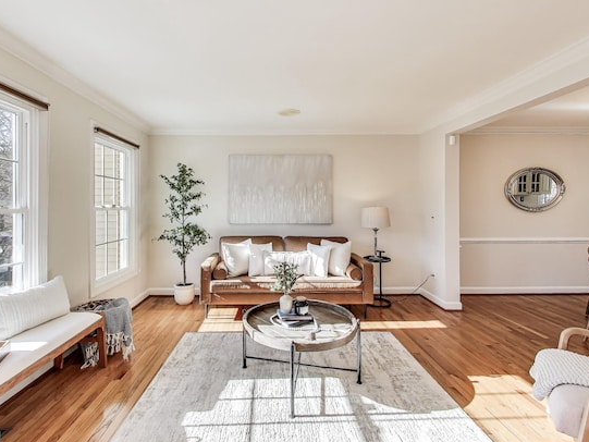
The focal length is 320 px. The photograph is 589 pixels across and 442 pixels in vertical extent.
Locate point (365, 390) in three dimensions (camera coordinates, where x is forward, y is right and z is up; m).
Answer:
(2.30, 0.50, -1.21)

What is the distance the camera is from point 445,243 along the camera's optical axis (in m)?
4.31

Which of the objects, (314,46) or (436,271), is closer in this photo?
(314,46)

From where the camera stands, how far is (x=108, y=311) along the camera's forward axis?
8.52 feet

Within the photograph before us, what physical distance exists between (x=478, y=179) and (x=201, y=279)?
4251 millimetres

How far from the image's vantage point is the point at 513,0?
192 centimetres

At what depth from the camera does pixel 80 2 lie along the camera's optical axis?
1.75 metres

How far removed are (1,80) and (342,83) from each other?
8.80ft

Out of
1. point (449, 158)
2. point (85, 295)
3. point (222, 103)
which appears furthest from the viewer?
point (449, 158)

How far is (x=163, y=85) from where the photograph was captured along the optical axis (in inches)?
119

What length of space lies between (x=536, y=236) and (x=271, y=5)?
517 cm

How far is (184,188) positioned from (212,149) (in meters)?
0.75

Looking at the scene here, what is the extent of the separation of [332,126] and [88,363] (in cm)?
403

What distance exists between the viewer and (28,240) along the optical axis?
7.74 ft

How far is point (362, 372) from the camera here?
2546mm

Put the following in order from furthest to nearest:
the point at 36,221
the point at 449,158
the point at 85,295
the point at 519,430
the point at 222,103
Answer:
the point at 449,158 > the point at 222,103 > the point at 85,295 > the point at 36,221 > the point at 519,430

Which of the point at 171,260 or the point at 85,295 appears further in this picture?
the point at 171,260

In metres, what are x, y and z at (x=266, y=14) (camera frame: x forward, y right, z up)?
(1.94, -0.18, 1.26)

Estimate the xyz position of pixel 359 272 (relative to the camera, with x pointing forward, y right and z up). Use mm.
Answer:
(3885, 773, -626)

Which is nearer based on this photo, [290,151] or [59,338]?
[59,338]

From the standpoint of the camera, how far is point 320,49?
94.0 inches

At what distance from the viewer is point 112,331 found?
2.64 m

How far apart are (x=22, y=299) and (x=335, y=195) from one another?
3868 millimetres
